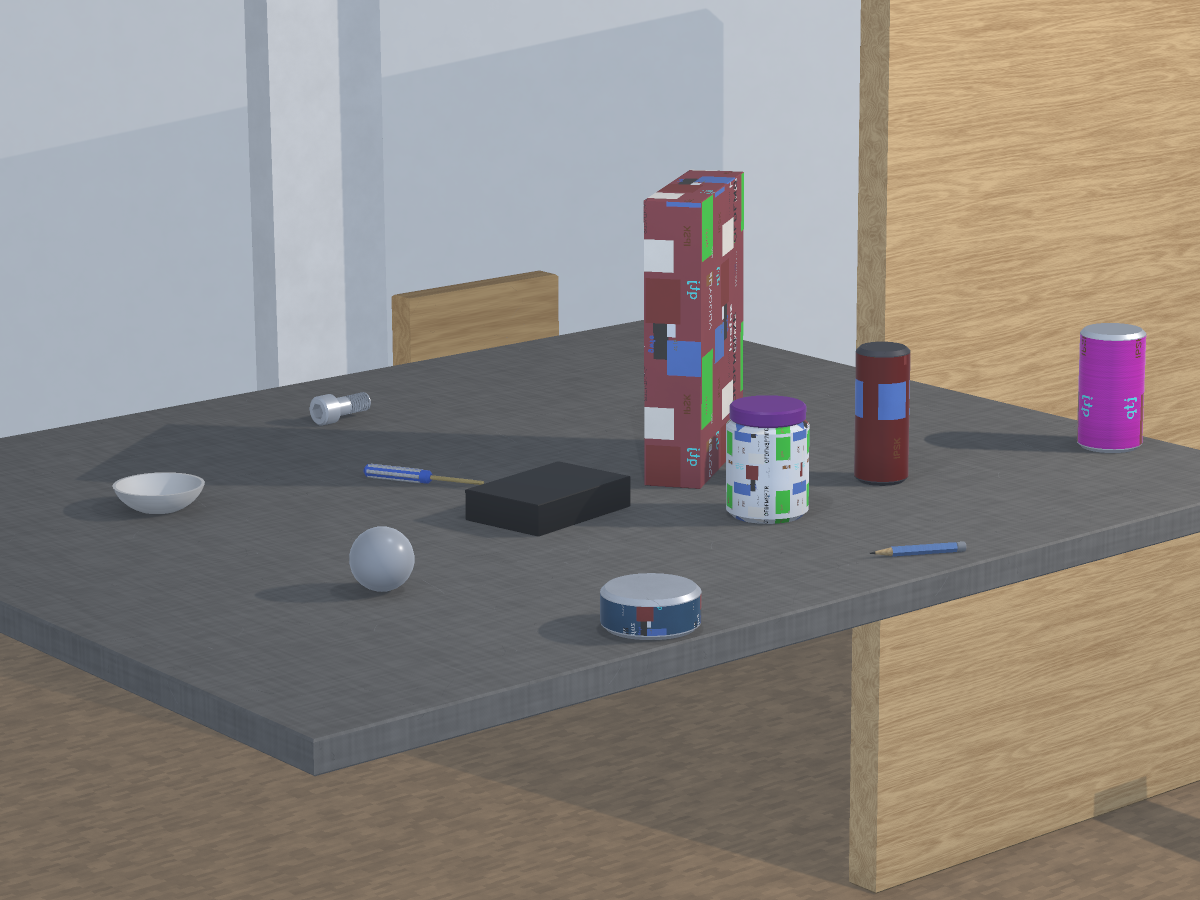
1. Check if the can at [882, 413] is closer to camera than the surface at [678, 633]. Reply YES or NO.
NO
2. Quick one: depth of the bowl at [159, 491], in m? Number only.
3.12
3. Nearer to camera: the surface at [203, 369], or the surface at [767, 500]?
surface at [767, 500]
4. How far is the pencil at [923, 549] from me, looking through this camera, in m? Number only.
2.93
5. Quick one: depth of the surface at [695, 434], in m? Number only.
3.14
